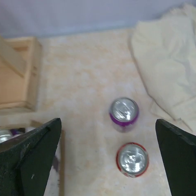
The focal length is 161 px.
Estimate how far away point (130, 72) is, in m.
0.491
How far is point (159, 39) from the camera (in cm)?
46.2
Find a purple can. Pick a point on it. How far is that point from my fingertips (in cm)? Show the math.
Where the fingertips would meet: at (108, 121), depth: about 14.9 cm
Purple can: at (123, 114), depth: about 33.1 cm
Ahead = object depth - fingertip depth = 33.1 - 14.9 = 18.2 cm
Right of the fingertips: about 2.7 cm
Down from the fingertips: about 1.0 cm
Distance = sqrt(ahead^2 + right^2 + down^2) = sqrt(18.2^2 + 2.7^2 + 1.0^2) = 18.4 cm
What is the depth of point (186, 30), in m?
0.448
